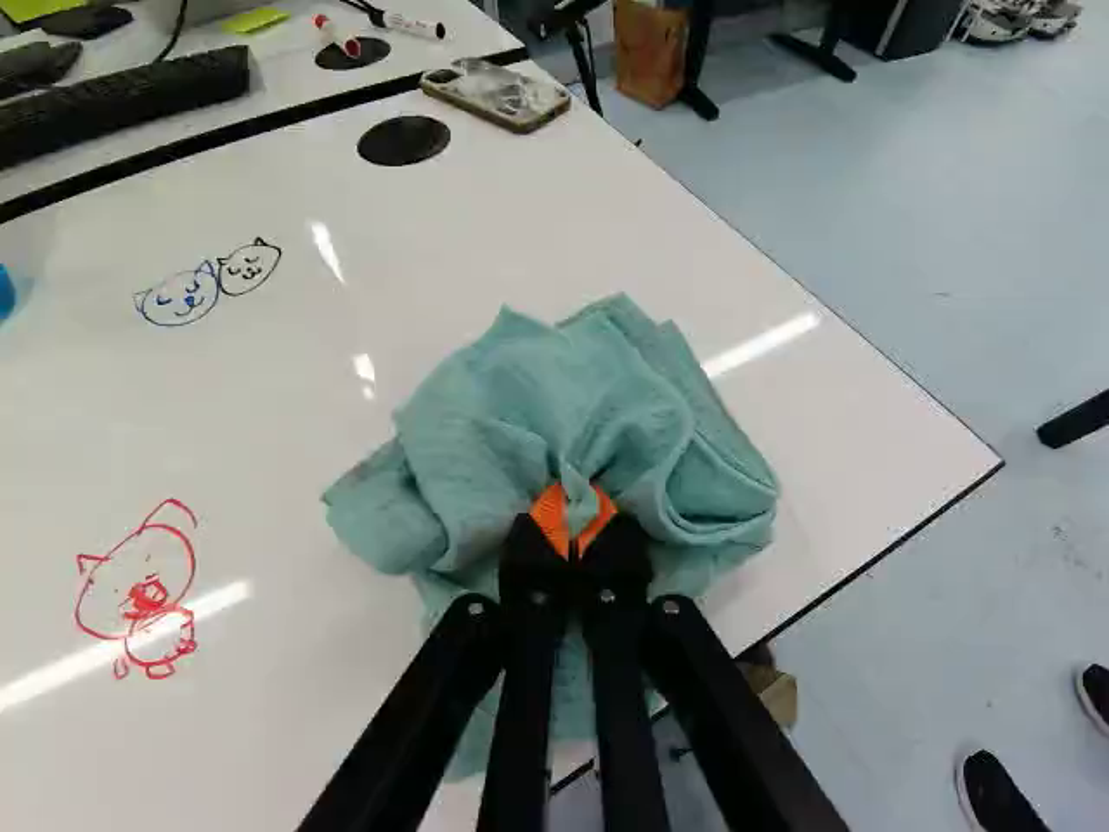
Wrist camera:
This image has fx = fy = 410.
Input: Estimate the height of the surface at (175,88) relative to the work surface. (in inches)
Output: 1.1
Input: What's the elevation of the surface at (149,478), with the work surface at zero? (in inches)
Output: 0.0
